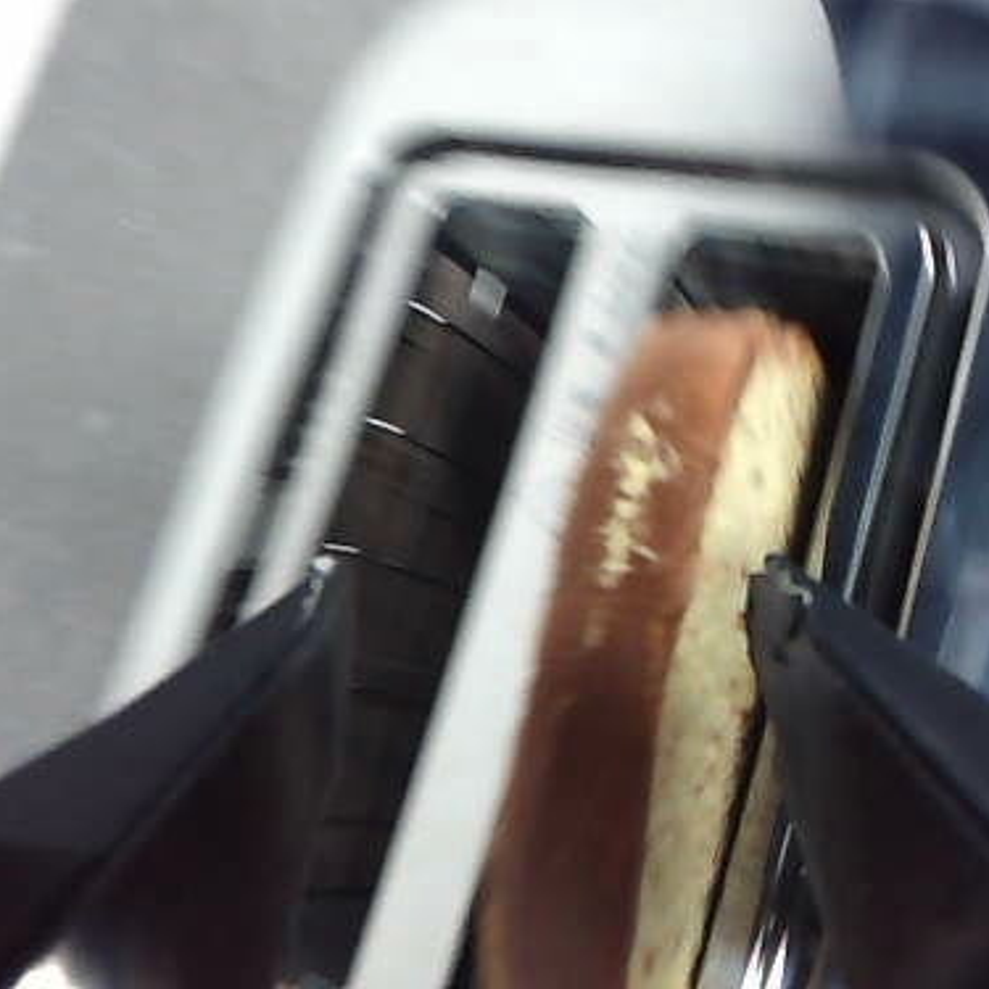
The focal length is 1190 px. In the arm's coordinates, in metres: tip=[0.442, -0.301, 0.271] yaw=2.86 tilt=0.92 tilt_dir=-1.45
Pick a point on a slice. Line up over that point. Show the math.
Slice: at (655, 621)
Where the gripper would land: (639, 643)
Error right in the picture: about 0.001 m
Error up in the picture: about 0.002 m
Picture right, in the arm's axes = (cos(yaw), sin(yaw)) = (cos(2.86), sin(2.86)) = (-0.961, 0.278)
Picture up, in the arm's axes = (-sin(yaw), cos(yaw)) = (-0.278, -0.961)
Move = error right * picture right + error up * picture up = 0.001 * (-0.961, 0.278) + 0.002 * (-0.278, -0.961) = (-0.002, -0.002) m
Target = tip + move = (0.442, -0.301) + (-0.002, -0.002) = (0.440, -0.303) m
Distance to move = sqrt((-0.002)^2 + (-0.002)^2) = 0.003 m
Lined up to begin with (within 0.02 m)? 0.003 < 0.02, so yes
